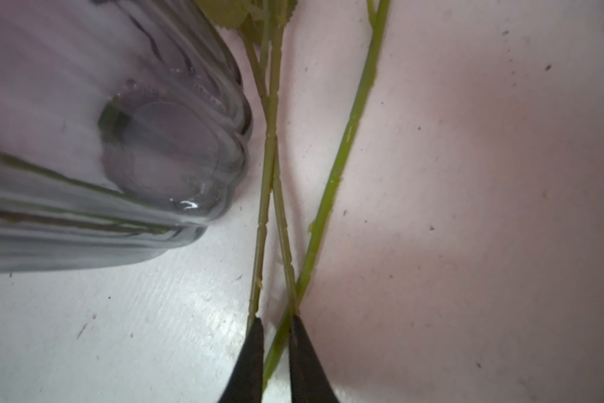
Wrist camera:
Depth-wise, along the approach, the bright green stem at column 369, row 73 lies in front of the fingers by 6 centimetres.
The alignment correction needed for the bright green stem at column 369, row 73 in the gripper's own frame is 5 centimetres to the right and 9 centimetres up.
